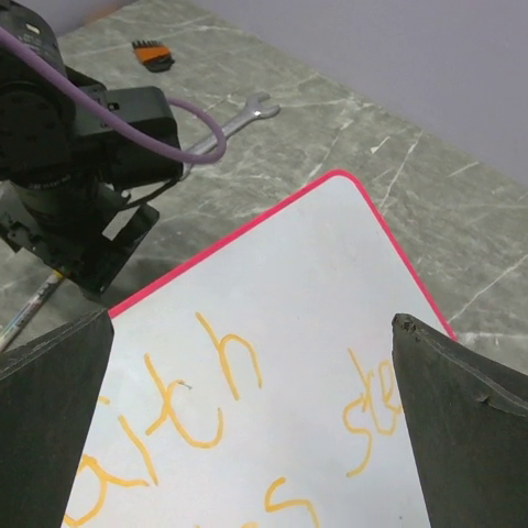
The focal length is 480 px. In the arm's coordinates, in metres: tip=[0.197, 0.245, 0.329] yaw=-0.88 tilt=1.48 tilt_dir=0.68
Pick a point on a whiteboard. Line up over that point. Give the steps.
Whiteboard: pixel (249, 435)
Going straight down, the gripper lands at: (233, 466)
Gap right in the picture ≈ 0.010 m
Gap up in the picture ≈ 0.020 m
Picture right, in the arm's axes = (cos(yaw), sin(yaw)) = (cos(-0.88), sin(-0.88)) = (0.637, -0.771)
Picture up, in the arm's axes = (-sin(yaw), cos(yaw)) = (0.771, 0.637)
Move = gap right · picture right + gap up · picture up = 0.010 · (0.637, -0.771) + 0.020 · (0.771, 0.637) = (0.022, 0.005) m
Target = tip + move = (0.197, 0.245) + (0.022, 0.005) = (0.219, 0.250) m
Distance to move = √(0.022² + 0.005²) = 0.023 m
Lined up already (within 0.02 m)? 0.023 ≥ 0.02, so no
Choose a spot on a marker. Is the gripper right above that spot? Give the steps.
Marker: pixel (32, 307)
Going straight down, the gripper lands at: (233, 466)
Gap right in the picture ≈ -0.209 m
Gap up in the picture ≈ 0.168 m
Picture right, in the arm's axes = (cos(yaw), sin(yaw)) = (cos(-0.88), sin(-0.88)) = (0.637, -0.771)
Picture up, in the arm's axes = (-sin(yaw), cos(yaw)) = (0.771, 0.637)
Move = gap right · picture right + gap up · picture up = -0.209 · (0.637, -0.771) + 0.168 · (0.771, 0.637) = (-0.004, 0.268) m
Target = tip + move = (0.197, 0.245) + (-0.004, 0.268) = (0.193, 0.513) m
Distance to move = √((-0.004)² + 0.268²) = 0.268 m
Lined up (within 0.02 m)? 0.268 ≥ 0.02, so no
